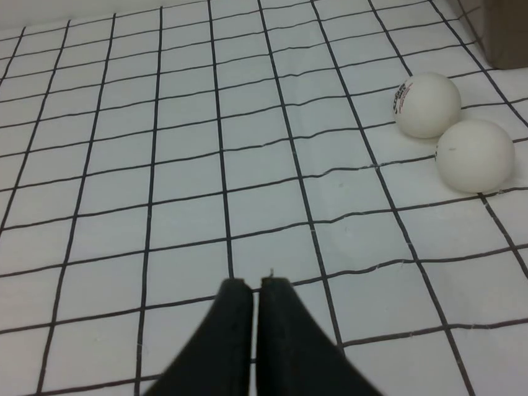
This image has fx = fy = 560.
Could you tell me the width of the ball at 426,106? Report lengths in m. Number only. 0.04
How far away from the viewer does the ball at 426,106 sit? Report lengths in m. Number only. 0.35
